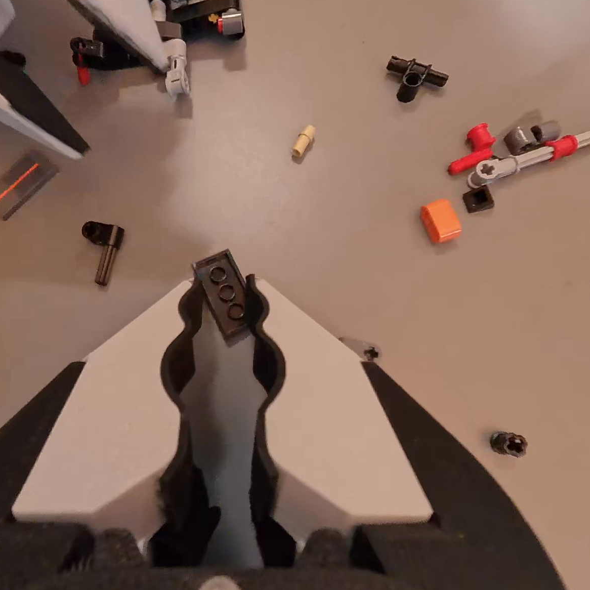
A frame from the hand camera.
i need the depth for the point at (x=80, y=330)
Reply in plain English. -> Looking through the camera, the point at (x=80, y=330) is about 5.8 inches away.
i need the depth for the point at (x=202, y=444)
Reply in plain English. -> Looking through the camera, the point at (x=202, y=444) is about 5.5 inches away.
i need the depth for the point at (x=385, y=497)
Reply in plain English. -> Looking through the camera, the point at (x=385, y=497) is about 2.7 inches away.
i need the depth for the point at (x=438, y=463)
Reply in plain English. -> Looking through the camera, the point at (x=438, y=463) is about 3.0 inches away.
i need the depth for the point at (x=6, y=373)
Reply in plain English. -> Looking through the camera, the point at (x=6, y=373) is about 5.6 inches away.
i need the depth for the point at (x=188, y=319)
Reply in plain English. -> Looking through the camera, the point at (x=188, y=319) is about 4.4 inches away.
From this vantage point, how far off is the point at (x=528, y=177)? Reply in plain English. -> Relative to the camera, the point at (x=528, y=177) sits at a depth of 6.9 inches.
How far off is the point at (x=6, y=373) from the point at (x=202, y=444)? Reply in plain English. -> The distance separating the point at (x=202, y=444) and the point at (x=6, y=373) is roughly 3.3 inches.
